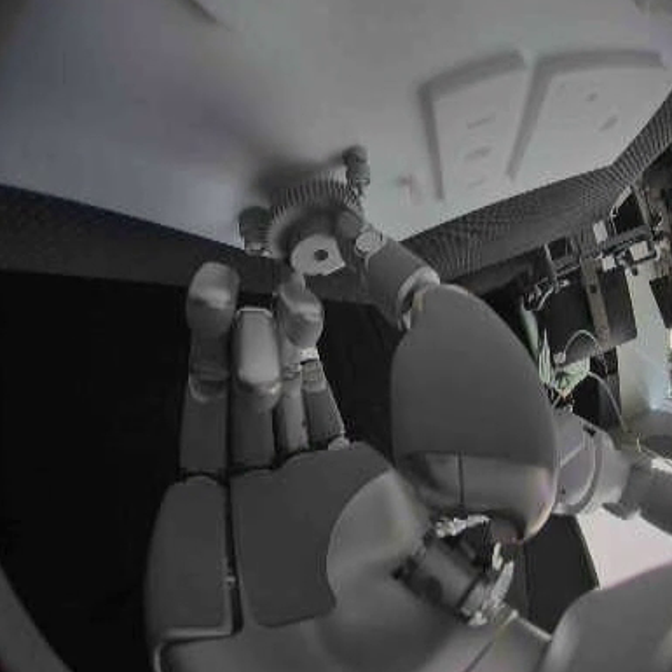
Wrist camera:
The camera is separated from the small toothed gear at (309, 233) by 117 millimetres.
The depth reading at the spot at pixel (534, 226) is 298 millimetres.
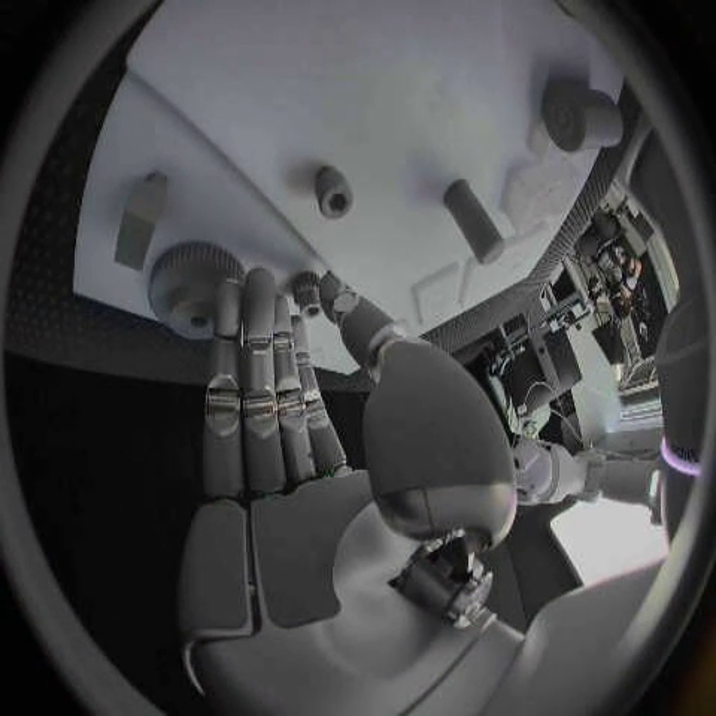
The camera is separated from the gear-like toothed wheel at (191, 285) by 82 millimetres.
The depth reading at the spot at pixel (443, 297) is 224 millimetres.
